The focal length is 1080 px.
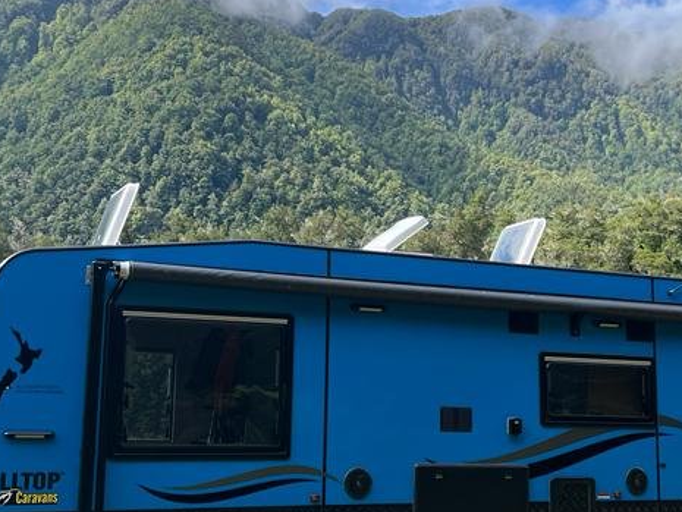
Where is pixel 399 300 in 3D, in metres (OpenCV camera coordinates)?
(0.40, 0.30, 7.21)

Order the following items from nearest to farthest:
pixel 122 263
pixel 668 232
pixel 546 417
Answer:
pixel 122 263, pixel 546 417, pixel 668 232

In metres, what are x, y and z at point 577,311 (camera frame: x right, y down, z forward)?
(1.72, 0.41, 7.75)

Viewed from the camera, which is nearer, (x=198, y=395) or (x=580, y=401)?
(x=198, y=395)

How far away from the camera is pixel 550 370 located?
7.72 m

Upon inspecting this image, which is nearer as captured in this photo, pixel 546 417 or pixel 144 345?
pixel 144 345

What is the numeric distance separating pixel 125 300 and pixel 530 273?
9.59ft

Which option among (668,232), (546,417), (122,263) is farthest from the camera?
(668,232)

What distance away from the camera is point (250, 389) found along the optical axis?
22.1ft

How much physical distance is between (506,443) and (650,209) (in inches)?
2311

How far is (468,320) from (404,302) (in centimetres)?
54

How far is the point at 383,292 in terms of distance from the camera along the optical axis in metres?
7.11

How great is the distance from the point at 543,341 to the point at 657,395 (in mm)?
1085

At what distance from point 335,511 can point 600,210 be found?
65.2m

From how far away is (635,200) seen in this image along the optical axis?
67351mm

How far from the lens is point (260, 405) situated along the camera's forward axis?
6.74 metres

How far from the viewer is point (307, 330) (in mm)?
6938

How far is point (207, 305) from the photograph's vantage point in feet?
21.8

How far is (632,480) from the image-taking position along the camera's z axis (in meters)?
7.84

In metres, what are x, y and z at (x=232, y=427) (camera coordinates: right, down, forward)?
(-0.66, 1.06, 6.66)

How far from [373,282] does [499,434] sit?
144 centimetres

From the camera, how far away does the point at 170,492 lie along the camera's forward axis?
21.0ft
